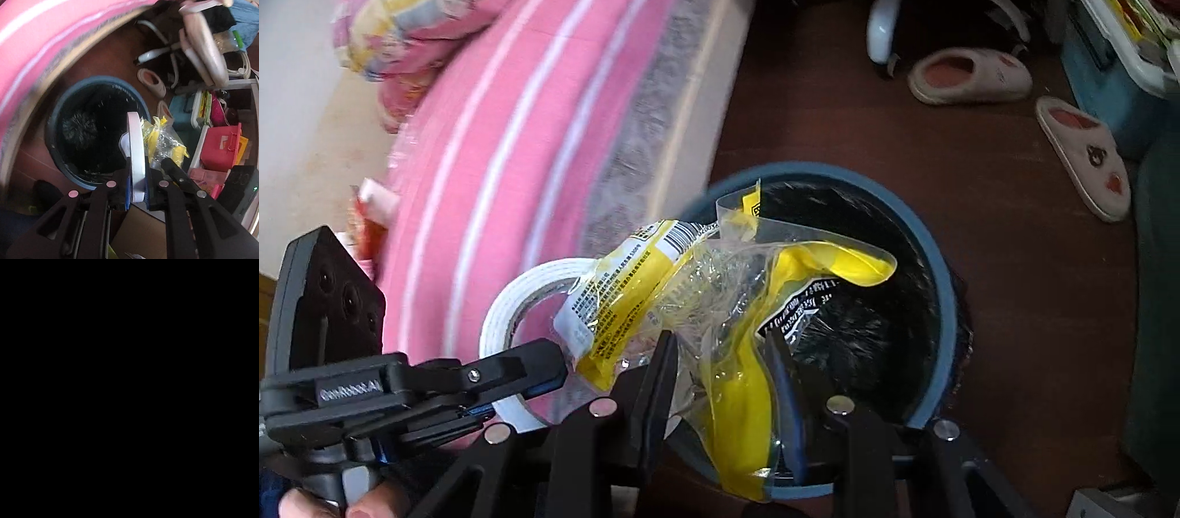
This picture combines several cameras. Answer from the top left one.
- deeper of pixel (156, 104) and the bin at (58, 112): pixel (156, 104)
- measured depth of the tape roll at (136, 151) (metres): 0.098
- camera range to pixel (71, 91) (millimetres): 212
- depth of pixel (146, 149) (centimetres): 16.5
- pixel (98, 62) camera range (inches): 21.4
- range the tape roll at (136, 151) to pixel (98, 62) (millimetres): 593
